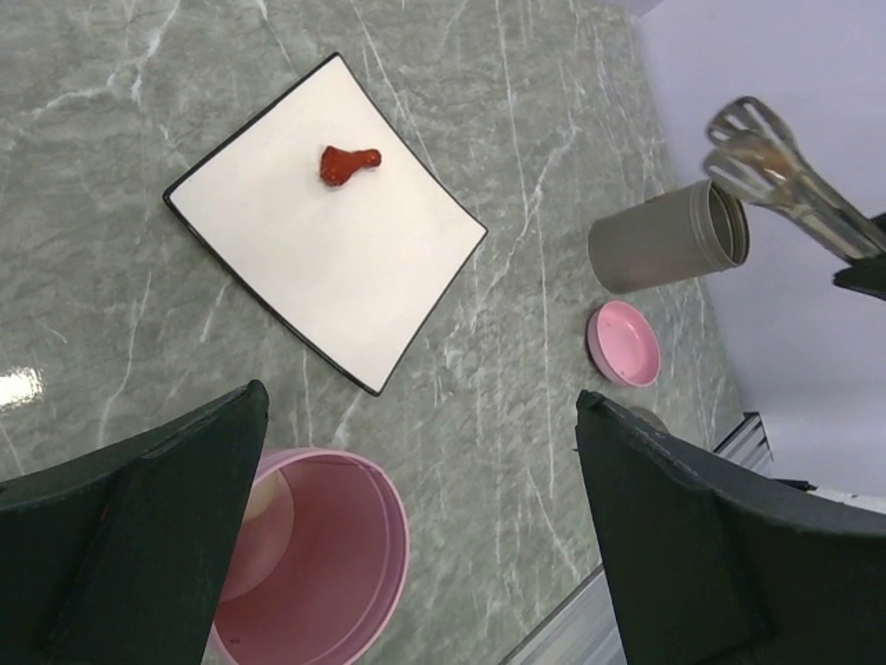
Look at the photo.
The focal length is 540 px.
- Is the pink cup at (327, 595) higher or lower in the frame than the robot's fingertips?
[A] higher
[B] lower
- B
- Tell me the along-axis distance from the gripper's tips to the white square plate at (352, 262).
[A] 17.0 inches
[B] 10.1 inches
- B
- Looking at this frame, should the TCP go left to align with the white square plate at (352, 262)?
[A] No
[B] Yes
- B
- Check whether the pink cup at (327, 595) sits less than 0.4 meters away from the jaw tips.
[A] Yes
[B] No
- A
